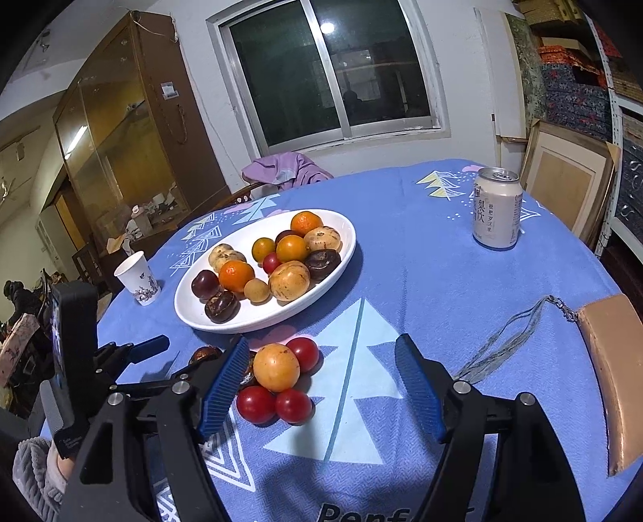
depth to point 266,174 (cm) = 112.5
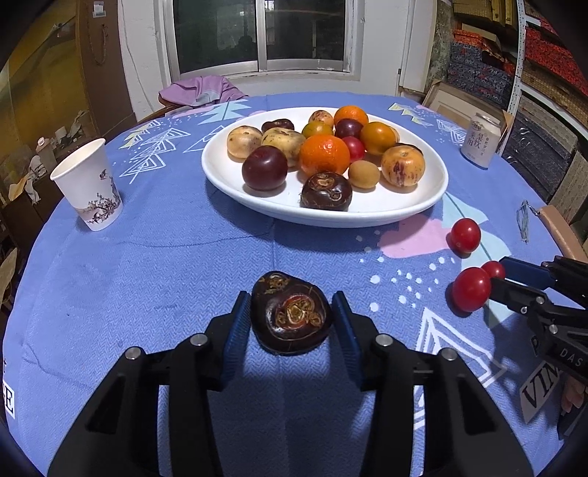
depth to point 239,394 (cm) = 9.9
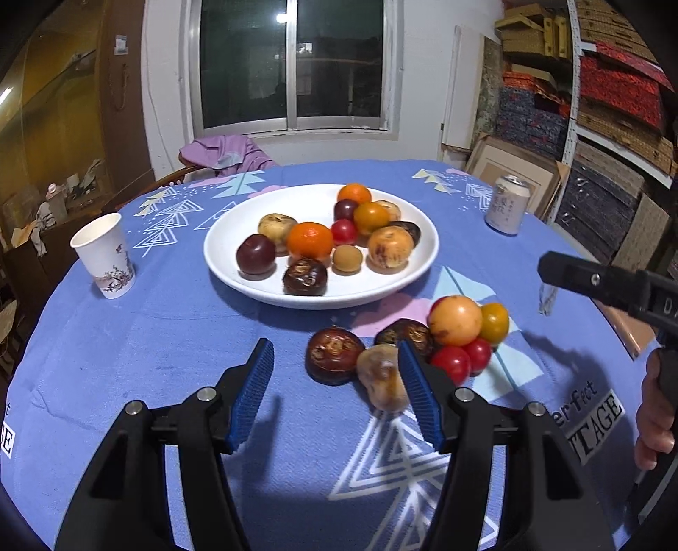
depth to point 354,441 (cm) = 14.0
